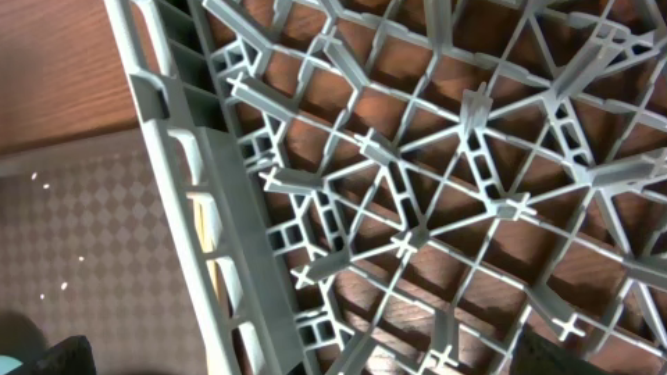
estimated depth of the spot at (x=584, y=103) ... 26.5cm
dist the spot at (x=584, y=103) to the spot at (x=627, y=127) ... 2.5cm
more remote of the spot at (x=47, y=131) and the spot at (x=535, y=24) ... the spot at (x=47, y=131)
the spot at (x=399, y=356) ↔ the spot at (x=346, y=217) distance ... 9.6cm
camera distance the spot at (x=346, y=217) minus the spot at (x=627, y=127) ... 4.6cm
